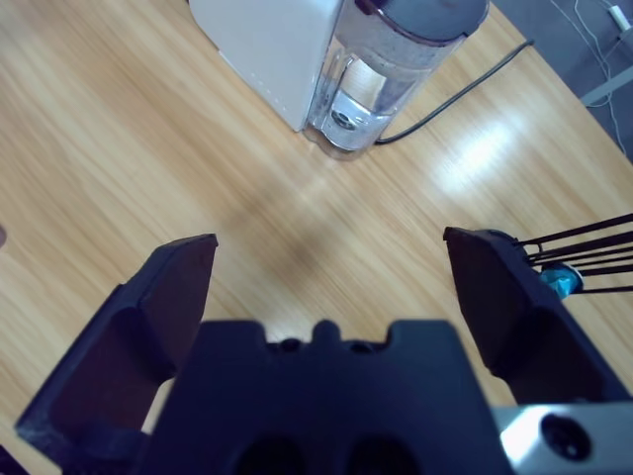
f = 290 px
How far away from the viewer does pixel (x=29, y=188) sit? Around 0.254 metres.
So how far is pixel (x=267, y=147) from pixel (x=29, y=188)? Around 0.218 metres.
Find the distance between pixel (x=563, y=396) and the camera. Around 0.064 metres.
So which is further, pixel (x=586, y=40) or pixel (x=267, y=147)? Pixel (x=586, y=40).
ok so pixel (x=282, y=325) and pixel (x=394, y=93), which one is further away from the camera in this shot Pixel (x=282, y=325).
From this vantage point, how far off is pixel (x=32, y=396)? Around 0.226 metres.
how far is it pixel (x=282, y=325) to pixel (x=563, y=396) Around 0.246 metres.
